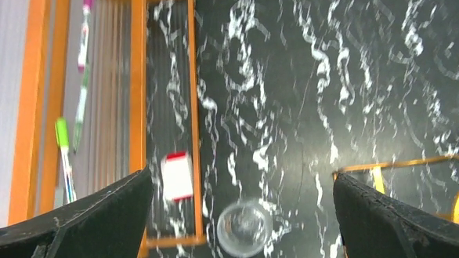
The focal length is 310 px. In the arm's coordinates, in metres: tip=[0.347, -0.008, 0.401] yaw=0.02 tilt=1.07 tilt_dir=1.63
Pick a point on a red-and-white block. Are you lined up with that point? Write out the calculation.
Red-and-white block: at (176, 167)
Spot straight below the gripper: (260, 193)
Error right in the image: about -0.143 m
Error up in the image: about 0.043 m
Image right, in the arm's axes = (cos(yaw), sin(yaw)) = (cos(0.02), sin(0.02)) = (1.000, 0.020)
Image up, in the arm's axes = (-sin(yaw), cos(yaw)) = (-0.020, 1.000)
Move = error right * image right + error up * image up = -0.143 * (1.000, 0.020) + 0.043 * (-0.020, 1.000) = (-0.144, 0.040) m
Goal = tip + move = (0.347, -0.008) + (-0.144, 0.040) = (0.203, 0.032) m
Distance to move = sqrt((-0.144)^2 + 0.040^2) = 0.149 m
Lined up (within 0.02 m)? 0.149 >= 0.02, so no
